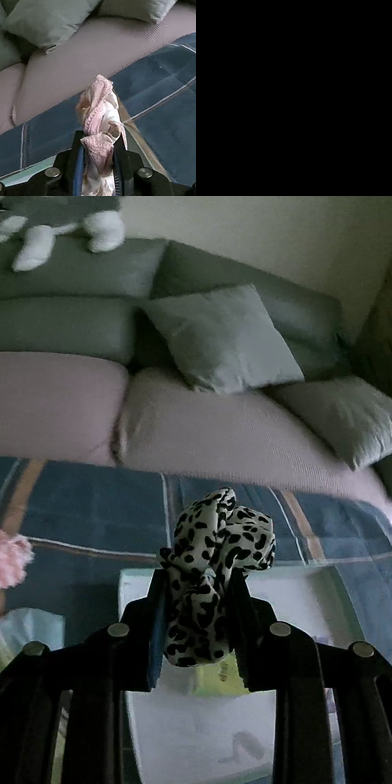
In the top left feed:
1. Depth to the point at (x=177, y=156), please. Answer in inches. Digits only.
9.6
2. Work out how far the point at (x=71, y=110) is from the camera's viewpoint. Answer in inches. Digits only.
16.8
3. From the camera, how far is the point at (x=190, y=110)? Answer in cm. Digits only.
28.3
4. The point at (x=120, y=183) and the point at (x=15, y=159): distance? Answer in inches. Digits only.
14.7
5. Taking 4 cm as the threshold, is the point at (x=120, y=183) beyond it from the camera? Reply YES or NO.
YES
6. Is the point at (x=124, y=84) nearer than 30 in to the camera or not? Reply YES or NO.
YES
